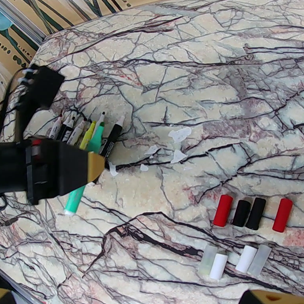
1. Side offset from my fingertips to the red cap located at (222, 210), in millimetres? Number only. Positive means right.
108
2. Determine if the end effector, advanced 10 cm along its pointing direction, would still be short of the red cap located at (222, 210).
yep
